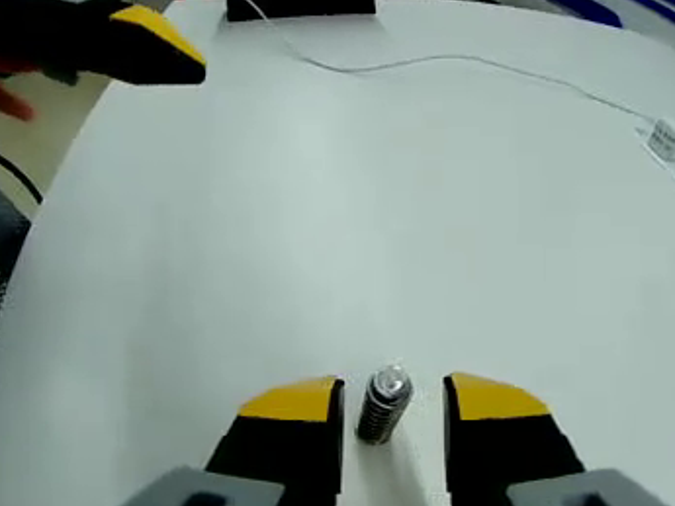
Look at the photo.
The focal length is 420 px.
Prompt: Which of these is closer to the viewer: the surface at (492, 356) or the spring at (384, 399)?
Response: spring at (384, 399)

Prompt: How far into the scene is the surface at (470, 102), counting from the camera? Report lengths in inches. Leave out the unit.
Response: 14.7

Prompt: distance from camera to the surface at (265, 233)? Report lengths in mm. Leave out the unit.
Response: 250

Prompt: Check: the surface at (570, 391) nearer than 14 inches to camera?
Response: yes

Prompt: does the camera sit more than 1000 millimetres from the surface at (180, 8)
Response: no

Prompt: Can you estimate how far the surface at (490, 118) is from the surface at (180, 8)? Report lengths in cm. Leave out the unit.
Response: 53.2

